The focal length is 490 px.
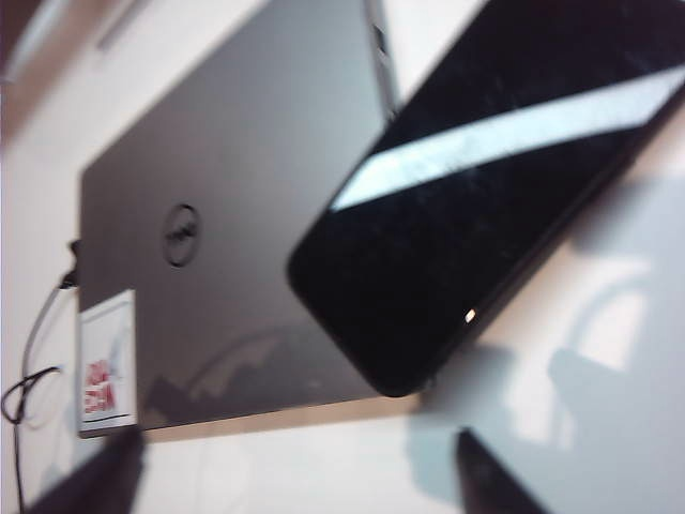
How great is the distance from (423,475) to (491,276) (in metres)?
0.090

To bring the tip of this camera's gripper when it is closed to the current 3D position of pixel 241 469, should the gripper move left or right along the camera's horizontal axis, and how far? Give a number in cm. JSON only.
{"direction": "left", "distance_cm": 5.1}

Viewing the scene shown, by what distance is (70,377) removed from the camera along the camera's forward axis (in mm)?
447

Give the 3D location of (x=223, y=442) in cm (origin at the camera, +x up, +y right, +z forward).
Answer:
(-11.0, -7.4, 28.6)

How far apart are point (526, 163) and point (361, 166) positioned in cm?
6.8

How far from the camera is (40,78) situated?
0.626m

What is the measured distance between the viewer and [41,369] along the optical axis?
0.496 m

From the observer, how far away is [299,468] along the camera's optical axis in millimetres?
244

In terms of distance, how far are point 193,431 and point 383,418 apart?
152mm

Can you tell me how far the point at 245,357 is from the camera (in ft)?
0.830

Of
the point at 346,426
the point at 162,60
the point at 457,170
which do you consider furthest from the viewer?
the point at 162,60

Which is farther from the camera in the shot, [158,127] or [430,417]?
[158,127]

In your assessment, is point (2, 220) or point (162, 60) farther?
point (2, 220)

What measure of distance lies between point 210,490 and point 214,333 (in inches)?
3.84

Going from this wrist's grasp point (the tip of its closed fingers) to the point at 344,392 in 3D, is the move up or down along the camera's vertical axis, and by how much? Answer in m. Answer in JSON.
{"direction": "down", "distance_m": 0.021}

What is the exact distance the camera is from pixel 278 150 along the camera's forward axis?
25.6 centimetres

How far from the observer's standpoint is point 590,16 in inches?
6.58

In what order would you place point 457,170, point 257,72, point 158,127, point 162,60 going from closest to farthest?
point 457,170 < point 257,72 < point 158,127 < point 162,60

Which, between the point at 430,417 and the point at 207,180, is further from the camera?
the point at 207,180

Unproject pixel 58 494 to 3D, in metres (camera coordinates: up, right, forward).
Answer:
(-0.039, -0.047, 0.079)

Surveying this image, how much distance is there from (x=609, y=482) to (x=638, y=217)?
85 mm

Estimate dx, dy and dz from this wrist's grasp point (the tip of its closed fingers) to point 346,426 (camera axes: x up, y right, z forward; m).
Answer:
(-0.043, 0.008, 0.131)

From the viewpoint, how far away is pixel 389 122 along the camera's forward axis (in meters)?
0.201

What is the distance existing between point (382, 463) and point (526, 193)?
12.9 centimetres

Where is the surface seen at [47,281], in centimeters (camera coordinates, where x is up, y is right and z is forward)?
(-2.7, -31.8, 51.7)

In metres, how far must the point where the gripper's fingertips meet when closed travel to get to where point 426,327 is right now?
0.088

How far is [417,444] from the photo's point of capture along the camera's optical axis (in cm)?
20.2
